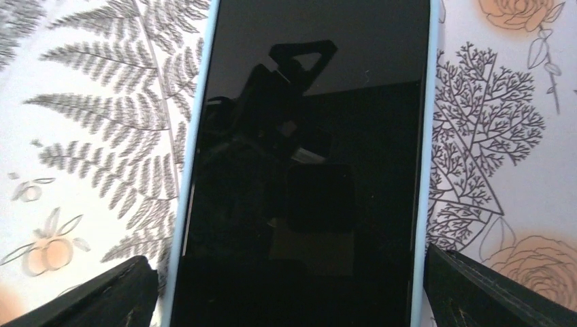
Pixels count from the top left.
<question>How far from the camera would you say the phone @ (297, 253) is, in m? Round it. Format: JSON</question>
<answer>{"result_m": 0.10}</answer>
